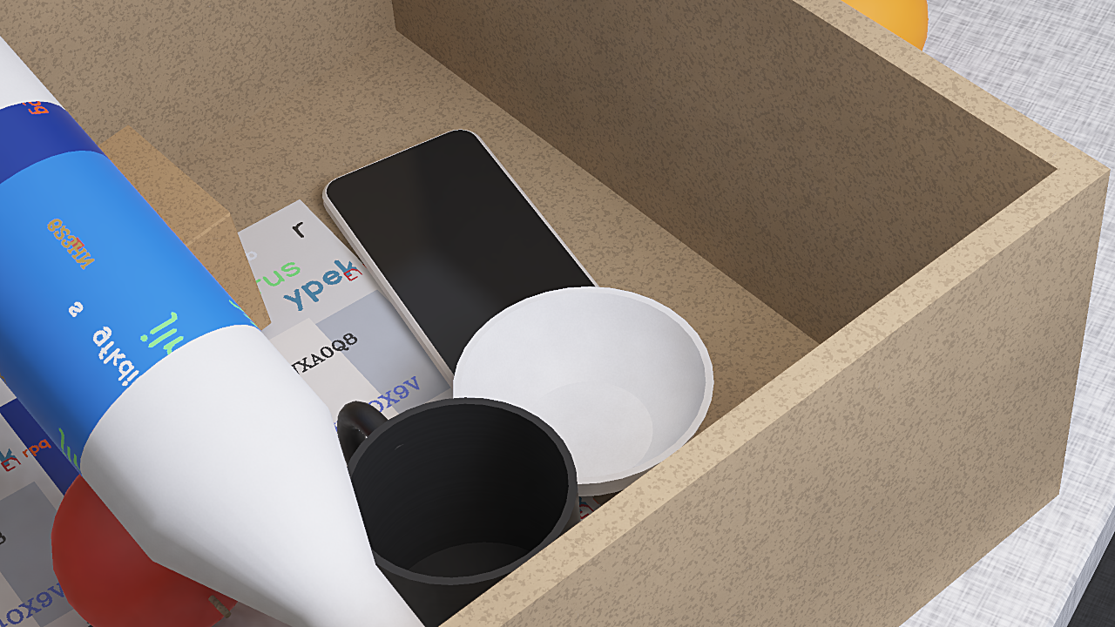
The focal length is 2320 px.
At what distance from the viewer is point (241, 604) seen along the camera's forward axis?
86.0 centimetres

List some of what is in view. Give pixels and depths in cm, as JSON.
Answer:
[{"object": "mug", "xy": [456, 495], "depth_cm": 84.7}]

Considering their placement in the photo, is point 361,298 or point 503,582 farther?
point 361,298

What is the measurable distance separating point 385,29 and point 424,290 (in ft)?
0.569

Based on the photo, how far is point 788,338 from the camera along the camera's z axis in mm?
934

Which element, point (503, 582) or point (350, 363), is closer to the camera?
point (503, 582)

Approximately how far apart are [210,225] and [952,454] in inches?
11.81

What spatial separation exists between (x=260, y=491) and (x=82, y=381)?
0.069m

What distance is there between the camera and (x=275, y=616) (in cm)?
74.6

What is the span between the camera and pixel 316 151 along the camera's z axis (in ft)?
3.364

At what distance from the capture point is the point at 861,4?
0.973m

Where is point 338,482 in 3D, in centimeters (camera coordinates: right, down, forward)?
(-7.1, 5.5, 74.9)

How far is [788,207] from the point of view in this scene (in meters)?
0.894

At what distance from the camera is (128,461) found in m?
0.738

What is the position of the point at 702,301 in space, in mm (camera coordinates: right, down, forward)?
(59, -5, 950)

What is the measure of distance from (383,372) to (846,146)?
0.215 meters

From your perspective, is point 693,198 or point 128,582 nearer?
point 128,582

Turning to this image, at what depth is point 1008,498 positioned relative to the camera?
84.4cm
